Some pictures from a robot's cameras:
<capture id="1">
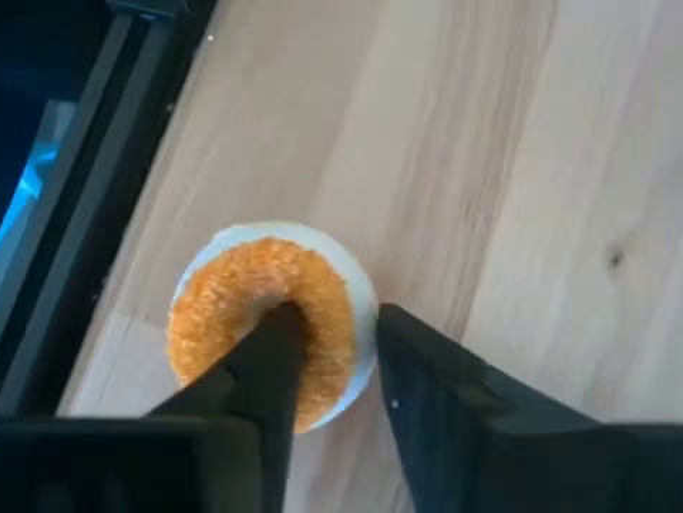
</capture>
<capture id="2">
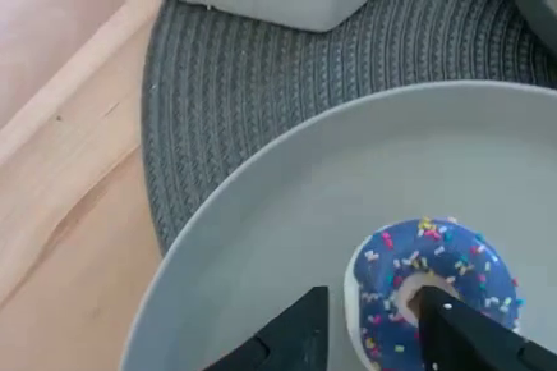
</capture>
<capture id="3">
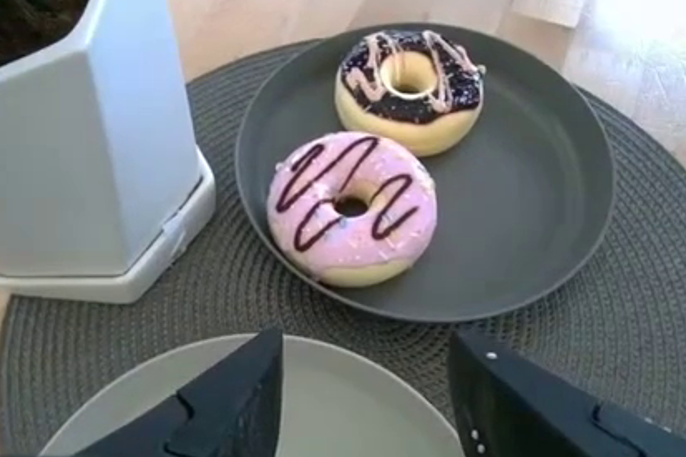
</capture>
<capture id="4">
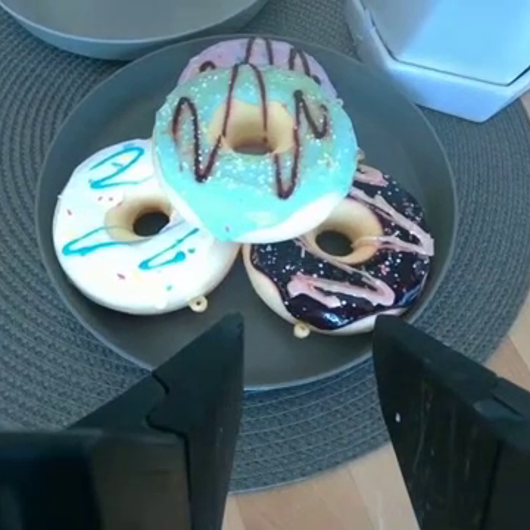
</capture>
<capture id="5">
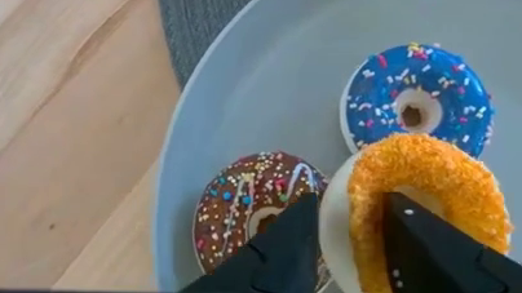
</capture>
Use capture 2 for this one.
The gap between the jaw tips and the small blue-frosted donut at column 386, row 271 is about 11 millimetres.
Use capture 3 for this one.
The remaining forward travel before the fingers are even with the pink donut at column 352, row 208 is 160 millimetres.
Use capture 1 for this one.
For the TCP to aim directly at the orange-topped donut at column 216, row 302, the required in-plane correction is 28 millimetres to the left and 11 millimetres up.
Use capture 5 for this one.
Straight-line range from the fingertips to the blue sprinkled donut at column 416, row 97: 48 millimetres.
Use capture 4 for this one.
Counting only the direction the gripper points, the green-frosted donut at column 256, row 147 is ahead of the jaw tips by 105 millimetres.
